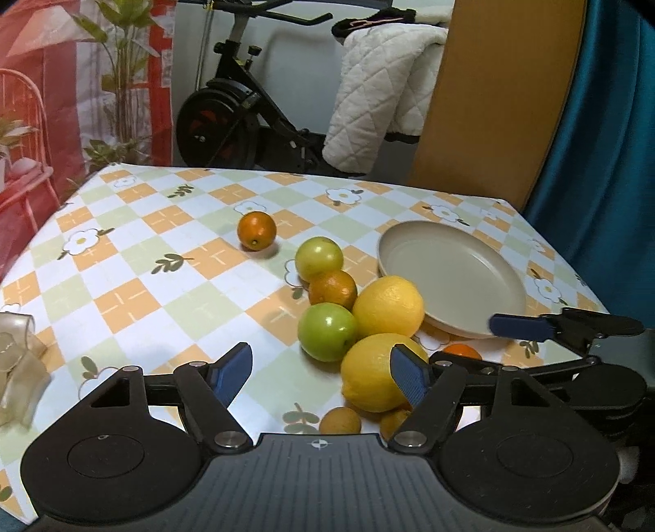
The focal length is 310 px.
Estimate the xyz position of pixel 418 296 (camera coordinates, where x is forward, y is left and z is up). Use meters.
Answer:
(0.242, -0.081, -0.016)

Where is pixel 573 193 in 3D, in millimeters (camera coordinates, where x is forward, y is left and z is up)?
(514, -592, 196)

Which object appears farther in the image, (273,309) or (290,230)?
(290,230)

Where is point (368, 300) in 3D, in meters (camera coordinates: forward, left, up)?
(0.240, -0.038, -0.018)

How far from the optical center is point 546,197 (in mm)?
572

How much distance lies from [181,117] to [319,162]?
716mm

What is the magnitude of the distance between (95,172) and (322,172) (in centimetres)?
80.1

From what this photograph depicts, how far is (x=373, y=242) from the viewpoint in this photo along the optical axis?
38.7 cm

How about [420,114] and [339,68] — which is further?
[339,68]

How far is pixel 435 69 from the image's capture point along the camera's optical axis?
0.686 m

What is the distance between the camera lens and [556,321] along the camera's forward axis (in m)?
0.174

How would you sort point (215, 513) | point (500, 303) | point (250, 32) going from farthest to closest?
point (250, 32), point (500, 303), point (215, 513)

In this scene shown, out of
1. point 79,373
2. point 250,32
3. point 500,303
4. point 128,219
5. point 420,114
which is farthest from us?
point 250,32

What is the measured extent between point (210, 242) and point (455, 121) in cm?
60.0

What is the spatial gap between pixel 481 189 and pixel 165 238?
69.3 cm

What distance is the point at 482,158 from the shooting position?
618 mm

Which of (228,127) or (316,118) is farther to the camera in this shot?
(316,118)

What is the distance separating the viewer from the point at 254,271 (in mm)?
312

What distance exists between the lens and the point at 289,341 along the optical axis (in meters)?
0.253

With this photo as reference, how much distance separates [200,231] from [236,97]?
0.954m

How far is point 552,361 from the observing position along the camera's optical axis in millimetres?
268

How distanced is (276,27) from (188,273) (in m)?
1.369

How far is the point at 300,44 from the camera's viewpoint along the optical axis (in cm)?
107.9
